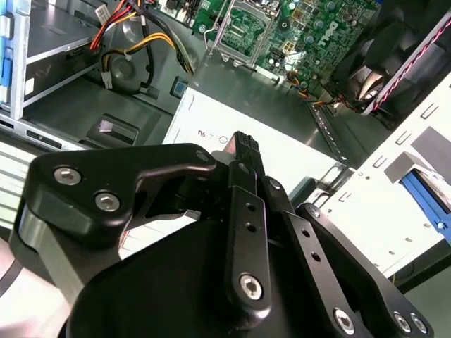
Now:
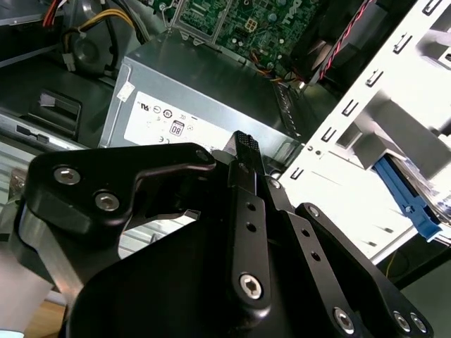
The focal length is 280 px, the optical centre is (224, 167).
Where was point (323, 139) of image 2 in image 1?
[374, 165]
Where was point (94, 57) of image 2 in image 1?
[130, 75]
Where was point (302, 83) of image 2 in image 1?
[339, 104]
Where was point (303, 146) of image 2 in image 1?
[352, 171]
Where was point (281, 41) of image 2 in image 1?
[317, 62]
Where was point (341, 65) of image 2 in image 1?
[394, 96]
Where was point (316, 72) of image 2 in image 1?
[371, 103]
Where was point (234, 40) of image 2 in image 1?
[271, 61]
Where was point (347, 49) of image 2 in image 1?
[402, 83]
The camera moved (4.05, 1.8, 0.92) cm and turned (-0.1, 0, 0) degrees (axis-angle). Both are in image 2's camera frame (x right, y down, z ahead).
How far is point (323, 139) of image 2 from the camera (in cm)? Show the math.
In image 1: (374, 165)
Lens distortion: small
Without the rotation = (374, 165) rotated by (0.1, 0, 0) degrees = (374, 165)
Parallax in x = 374 - 323 = 51 px
Pixels from centre = 374 - 224 = 150 px
Depth = (focal length × move right - pixels from centre × move ahead) / parallax = (280 × 4.05 - 150 × 0.92) / 51 = (1134 - 138) / 51 = 996 / 51 = 19.5 cm
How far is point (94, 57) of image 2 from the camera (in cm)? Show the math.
In image 1: (130, 75)
Lens distortion: small
Without the rotation = (130, 75) rotated by (0.1, 0, 0) degrees = (130, 74)
Parallax in x = 130 - 94 = 36 px
Pixels from centre = 130 - 224 = -94 px
Depth = (focal length × move right - pixels from centre × move ahead) / parallax = (280 × 4.05 - (-94) × 0.92) / 36 = (1134 - (-86.48)) / 36 = 1220.48 / 36 = 33.9 cm
